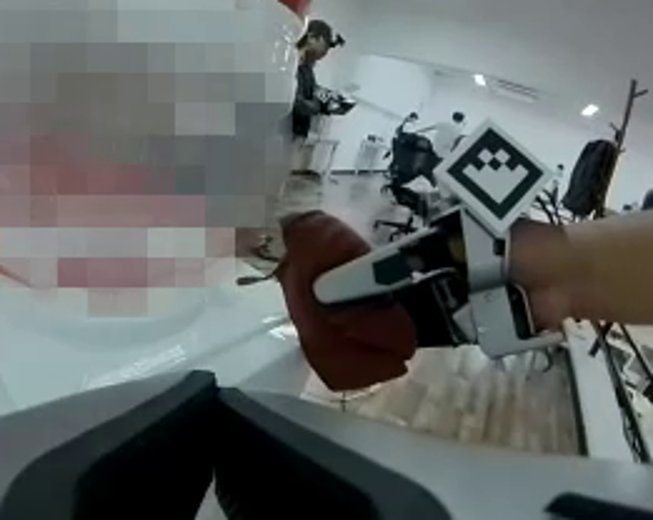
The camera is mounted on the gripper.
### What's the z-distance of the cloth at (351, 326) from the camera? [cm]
30

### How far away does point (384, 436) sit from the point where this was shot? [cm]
8

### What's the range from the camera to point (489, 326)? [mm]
277

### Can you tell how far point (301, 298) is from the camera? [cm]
31

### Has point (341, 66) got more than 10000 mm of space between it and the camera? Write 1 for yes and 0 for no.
0

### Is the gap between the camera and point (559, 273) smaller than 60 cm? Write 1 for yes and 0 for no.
1

